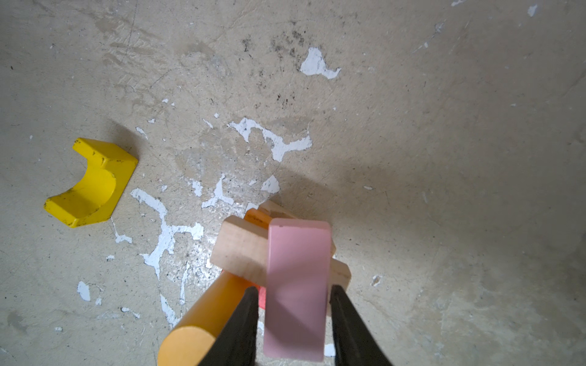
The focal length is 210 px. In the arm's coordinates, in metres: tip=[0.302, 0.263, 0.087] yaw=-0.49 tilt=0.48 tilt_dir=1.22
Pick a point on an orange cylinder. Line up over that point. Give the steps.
Orange cylinder: at (190, 339)
Where the gripper would land: (290, 300)
Gap right in the picture ≈ -0.040 m
Gap up in the picture ≈ -0.009 m
Picture right, in the arm's axes = (cos(yaw), sin(yaw)) = (cos(-0.49), sin(-0.49)) = (0.882, -0.471)
Picture up, in the arm's axes = (-sin(yaw), cos(yaw)) = (0.471, 0.882)
Move = gap right × picture right + gap up × picture up = -0.040 × (0.882, -0.471) + (-0.009) × (0.471, 0.882) = (-0.040, 0.011) m
Goal = tip + move = (0.302, 0.263) + (-0.040, 0.011) = (0.262, 0.274) m
Distance to move = √((-0.040)² + 0.011²) = 0.041 m
Lined up already (within 0.02 m)? 0.041 ≥ 0.02, so no
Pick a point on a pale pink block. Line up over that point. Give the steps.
Pale pink block: at (300, 239)
Where the gripper would land: (290, 300)
Gap right in the picture ≈ 0.005 m
Gap up in the picture ≈ 0.027 m
Picture right, in the arm's axes = (cos(yaw), sin(yaw)) = (cos(-0.49), sin(-0.49)) = (0.882, -0.471)
Picture up, in the arm's axes = (-sin(yaw), cos(yaw)) = (0.471, 0.882)
Move = gap right × picture right + gap up × picture up = 0.005 × (0.882, -0.471) + 0.027 × (0.471, 0.882) = (0.017, 0.021) m
Goal = tip + move = (0.302, 0.263) + (0.017, 0.021) = (0.319, 0.284) m
Distance to move = √(0.017² + 0.021²) = 0.027 m
Lined up already (within 0.02 m)? 0.027 ≥ 0.02, so no
